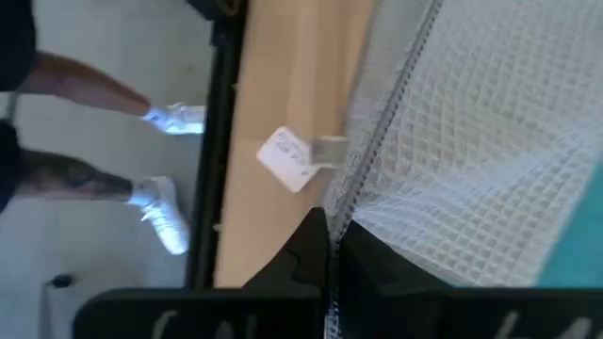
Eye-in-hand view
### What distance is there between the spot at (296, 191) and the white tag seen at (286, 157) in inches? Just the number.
1

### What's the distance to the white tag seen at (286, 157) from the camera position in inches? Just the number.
10

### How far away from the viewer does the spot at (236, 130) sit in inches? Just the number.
11

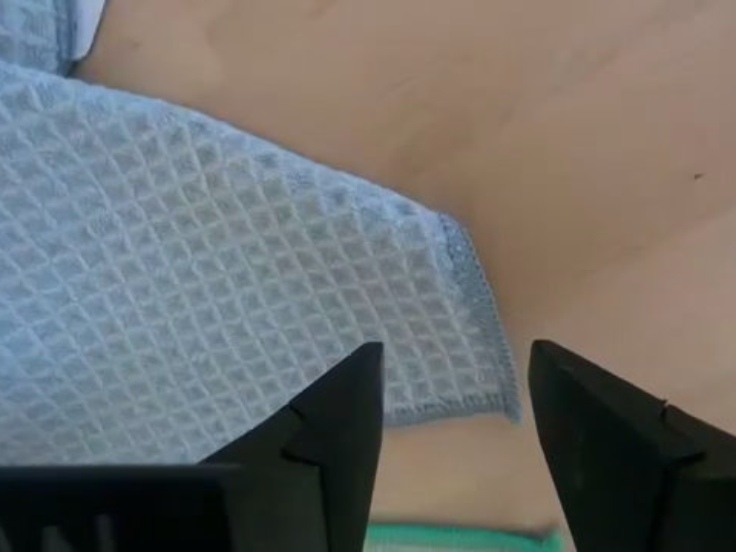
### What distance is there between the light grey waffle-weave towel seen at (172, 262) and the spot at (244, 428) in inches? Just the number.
2

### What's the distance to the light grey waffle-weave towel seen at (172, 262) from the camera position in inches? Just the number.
5

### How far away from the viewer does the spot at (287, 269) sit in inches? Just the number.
5

